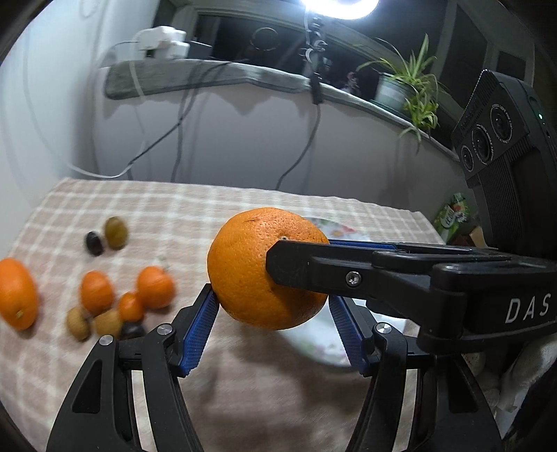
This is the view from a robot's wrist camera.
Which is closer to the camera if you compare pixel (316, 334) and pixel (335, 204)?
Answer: The nearer one is pixel (316, 334).
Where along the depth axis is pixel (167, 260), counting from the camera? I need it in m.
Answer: Looks like 0.206 metres.
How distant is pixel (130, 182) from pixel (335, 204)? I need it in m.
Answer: Best guess: 0.358 metres.
